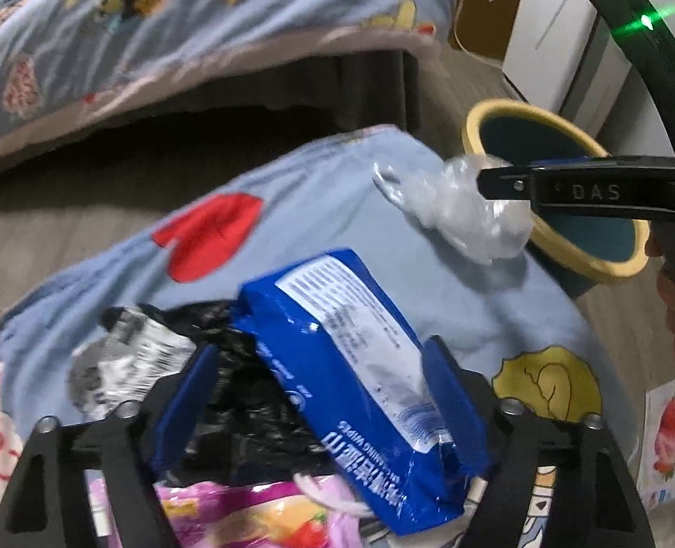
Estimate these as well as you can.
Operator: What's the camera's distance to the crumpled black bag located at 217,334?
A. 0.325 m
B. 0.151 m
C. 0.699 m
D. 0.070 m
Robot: B.
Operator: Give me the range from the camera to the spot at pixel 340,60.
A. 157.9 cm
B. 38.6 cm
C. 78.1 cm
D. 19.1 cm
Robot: B.
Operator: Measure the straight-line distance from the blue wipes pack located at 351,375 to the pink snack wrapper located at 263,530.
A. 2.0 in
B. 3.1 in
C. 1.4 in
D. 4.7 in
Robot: B.
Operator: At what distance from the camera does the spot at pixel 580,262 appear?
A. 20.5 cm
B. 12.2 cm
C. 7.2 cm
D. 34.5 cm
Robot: A.
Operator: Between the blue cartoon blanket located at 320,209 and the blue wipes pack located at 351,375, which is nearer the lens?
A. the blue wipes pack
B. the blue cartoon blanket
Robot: A.
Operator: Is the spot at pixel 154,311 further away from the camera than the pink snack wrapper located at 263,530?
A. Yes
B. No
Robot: A.
